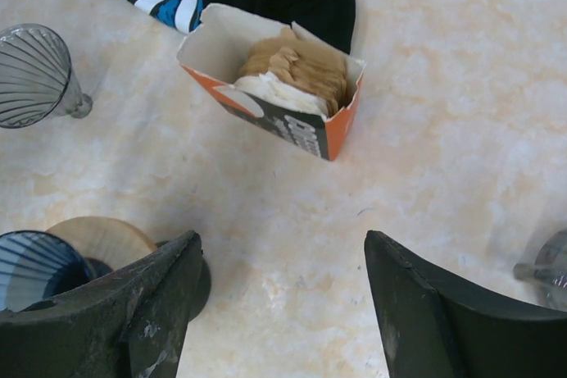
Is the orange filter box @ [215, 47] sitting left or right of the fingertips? Left
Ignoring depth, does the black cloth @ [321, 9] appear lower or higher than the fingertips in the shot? Higher
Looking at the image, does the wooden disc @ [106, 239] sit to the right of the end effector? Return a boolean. False
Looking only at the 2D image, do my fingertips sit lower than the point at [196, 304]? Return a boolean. False
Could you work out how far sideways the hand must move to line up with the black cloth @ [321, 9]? Right by 3.3cm
